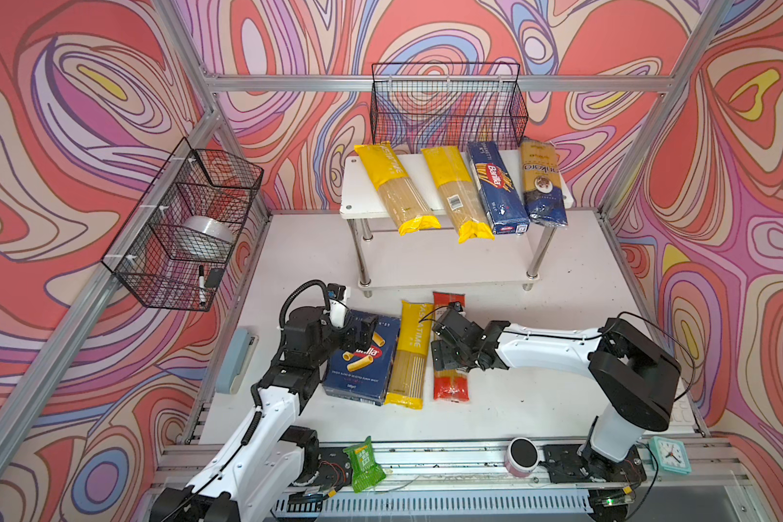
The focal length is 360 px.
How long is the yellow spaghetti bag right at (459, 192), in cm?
27.0
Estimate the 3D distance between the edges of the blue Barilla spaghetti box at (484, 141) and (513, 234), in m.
0.264
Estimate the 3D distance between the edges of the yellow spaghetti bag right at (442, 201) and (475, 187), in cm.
8.0
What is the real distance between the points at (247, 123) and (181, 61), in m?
0.203
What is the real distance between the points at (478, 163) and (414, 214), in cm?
21.1
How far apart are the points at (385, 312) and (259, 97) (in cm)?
67.1
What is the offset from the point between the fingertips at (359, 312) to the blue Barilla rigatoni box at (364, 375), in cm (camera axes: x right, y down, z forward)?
1.7, 13.5, -3.7
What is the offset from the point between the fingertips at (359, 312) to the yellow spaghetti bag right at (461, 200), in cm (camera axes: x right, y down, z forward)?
22.7, -25.0, -12.1
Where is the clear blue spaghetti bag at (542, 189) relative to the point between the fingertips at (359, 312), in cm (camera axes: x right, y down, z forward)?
40.3, -27.8, -8.9
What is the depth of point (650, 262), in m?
1.053
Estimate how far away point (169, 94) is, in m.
0.807
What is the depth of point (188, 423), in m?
0.847
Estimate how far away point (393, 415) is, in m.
0.821
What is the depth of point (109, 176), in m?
0.647
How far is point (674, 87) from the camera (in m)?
0.923
